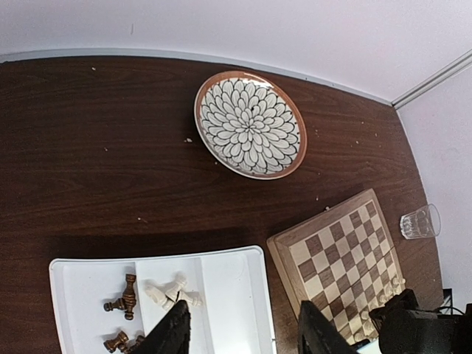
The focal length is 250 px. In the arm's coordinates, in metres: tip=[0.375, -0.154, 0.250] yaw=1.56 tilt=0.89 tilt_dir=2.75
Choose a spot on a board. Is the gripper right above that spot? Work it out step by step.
Board: pixel (336, 259)
Spot straight below the gripper: (169, 287)
Offset right in the image ~ 0.271 m
Offset up in the image ~ 0.041 m
Image right, in the arm's axes = (cos(yaw), sin(yaw)) = (cos(1.56), sin(1.56)) = (0.011, 1.000)
Image up, in the arm's axes = (-sin(yaw), cos(yaw)) = (-1.000, 0.011)
Move = offset right * image right + offset up * image up = 0.271 * (0.011, 1.000) + 0.041 * (-1.000, 0.011) = (-0.038, 0.271) m
New position = tip + move = (0.375, -0.154) + (-0.038, 0.271) = (0.337, 0.117) m
Length of the move = sqrt((-0.038)**2 + 0.271**2) = 0.274 m
Lined up (within 0.02 m)? 0.274 >= 0.02, so no
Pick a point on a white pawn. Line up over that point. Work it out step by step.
White pawn: pixel (181, 282)
Spot straight below the gripper: (169, 287)
Offset right in the image ~ 0.015 m
Offset up in the image ~ 0.007 m
Image right, in the arm's axes = (cos(yaw), sin(yaw)) = (cos(1.56), sin(1.56)) = (0.011, 1.000)
Image up, in the arm's axes = (-sin(yaw), cos(yaw)) = (-1.000, 0.011)
Move = offset right * image right + offset up * image up = 0.015 * (0.011, 1.000) + 0.007 * (-1.000, 0.011) = (-0.007, 0.015) m
New position = tip + move = (0.375, -0.154) + (-0.007, 0.015) = (0.368, -0.139) m
Length of the move = sqrt((-0.007)**2 + 0.015**2) = 0.017 m
Lined up before the move (within 0.02 m)? 0.017 < 0.02, so yes
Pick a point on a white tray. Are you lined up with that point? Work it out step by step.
White tray: pixel (231, 324)
Spot straight below the gripper: (169, 287)
Offset right in the image ~ 0.089 m
Offset up in the image ~ -0.052 m
Image right, in the arm's axes = (cos(yaw), sin(yaw)) = (cos(1.56), sin(1.56)) = (0.011, 1.000)
Image up, in the arm's axes = (-sin(yaw), cos(yaw)) = (-1.000, 0.011)
Move = offset right * image right + offset up * image up = 0.089 * (0.011, 1.000) + (-0.052) * (-1.000, 0.011) = (0.053, 0.088) m
New position = tip + move = (0.375, -0.154) + (0.053, 0.088) = (0.428, -0.066) m
Length of the move = sqrt(0.053**2 + 0.088**2) = 0.103 m
Lined up (within 0.02 m)? 0.103 >= 0.02, so no
